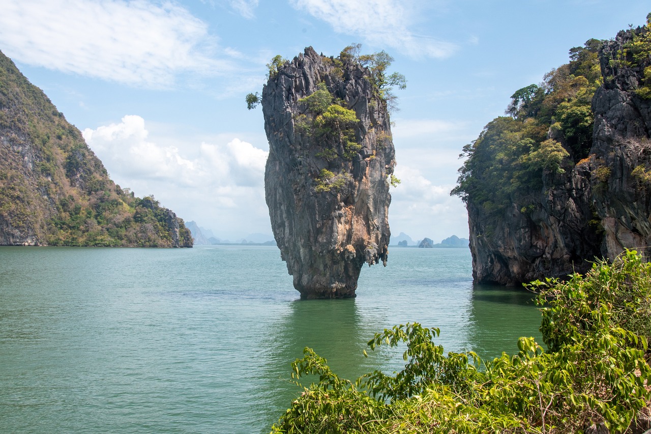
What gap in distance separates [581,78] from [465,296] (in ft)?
59.0

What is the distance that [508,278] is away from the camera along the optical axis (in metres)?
44.1

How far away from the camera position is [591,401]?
6.09 m

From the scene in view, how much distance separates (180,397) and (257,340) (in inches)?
291

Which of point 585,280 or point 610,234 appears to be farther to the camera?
point 610,234

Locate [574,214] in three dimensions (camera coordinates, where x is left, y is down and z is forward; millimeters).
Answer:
(-15905, -162, 31844)

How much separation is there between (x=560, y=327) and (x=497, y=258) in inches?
1484

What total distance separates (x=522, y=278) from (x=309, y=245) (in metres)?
19.8

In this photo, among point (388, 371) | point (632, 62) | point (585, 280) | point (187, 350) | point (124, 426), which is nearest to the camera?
point (585, 280)

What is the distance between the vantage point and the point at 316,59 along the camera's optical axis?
1323 inches

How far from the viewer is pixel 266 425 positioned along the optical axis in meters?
12.2

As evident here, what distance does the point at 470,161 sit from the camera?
4428 centimetres

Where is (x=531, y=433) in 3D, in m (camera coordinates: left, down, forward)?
(-2.53, 2.66, 6.13)

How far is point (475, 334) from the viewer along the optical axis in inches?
886

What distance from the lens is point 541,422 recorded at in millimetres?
6891

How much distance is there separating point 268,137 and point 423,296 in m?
16.1

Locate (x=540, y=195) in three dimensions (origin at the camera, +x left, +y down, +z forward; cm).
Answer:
(-1476, -146, 3416)

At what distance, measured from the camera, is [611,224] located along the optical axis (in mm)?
26703

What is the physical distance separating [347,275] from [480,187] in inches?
614

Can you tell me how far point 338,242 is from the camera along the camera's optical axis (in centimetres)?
3181

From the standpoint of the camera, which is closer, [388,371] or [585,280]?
[585,280]

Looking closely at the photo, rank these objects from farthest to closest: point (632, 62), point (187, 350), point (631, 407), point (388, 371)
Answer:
point (632, 62), point (187, 350), point (388, 371), point (631, 407)

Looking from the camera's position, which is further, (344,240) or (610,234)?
(344,240)
